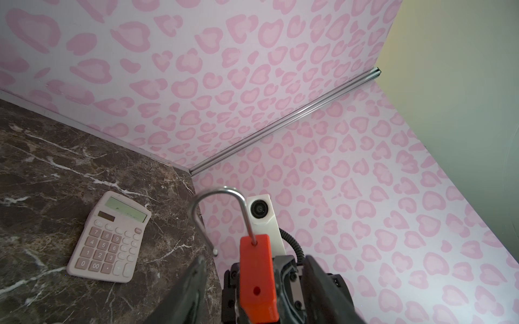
Operator: If I wanted my jaws lined up with the pink calculator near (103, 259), how far would I slide sideways? Round it. Tell me briefly.
Robot: For the pink calculator: 27 cm left.
Operator: If we only count the gripper's forward direction, how far is the pink calculator from the fingertips? Round it. Tell me briefly.
Robot: Roughly 17 cm ahead of the tips.
